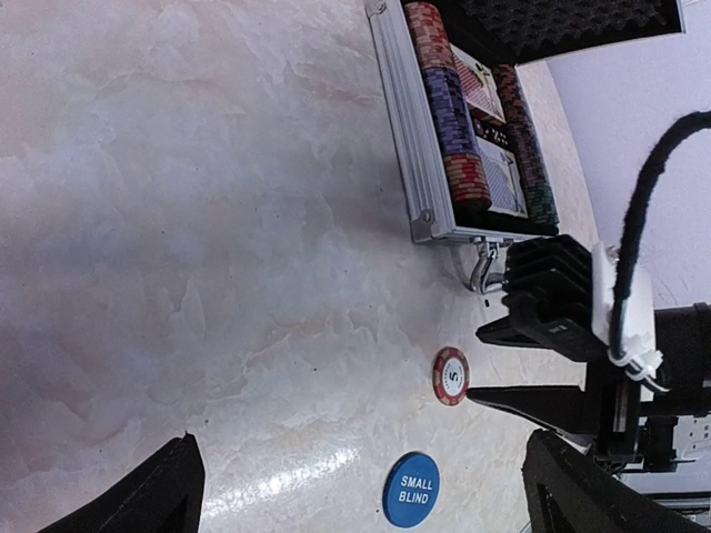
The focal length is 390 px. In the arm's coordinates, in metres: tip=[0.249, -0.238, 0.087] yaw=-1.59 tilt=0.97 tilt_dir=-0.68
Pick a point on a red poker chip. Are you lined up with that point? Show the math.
Red poker chip: pixel (450, 372)
Spot straight below the gripper: (233, 425)
Offset right in the image ~ 0.152 m
Offset up in the image ~ 0.021 m
Image right, in the arm's axes = (cos(yaw), sin(yaw)) = (cos(-1.59), sin(-1.59)) = (-0.019, -1.000)
Image up, in the arm's axes = (-sin(yaw), cos(yaw)) = (1.000, -0.019)
Move = offset right * image right + offset up * image up = 0.152 * (-0.019, -1.000) + 0.021 * (1.000, -0.019) = (0.018, -0.152) m
Target = tip + move = (0.249, -0.238) + (0.018, -0.152) = (0.267, -0.390) m
Length of the move = sqrt(0.018**2 + (-0.152)**2) = 0.153 m
Lined up (within 0.02 m)? 0.153 >= 0.02, so no
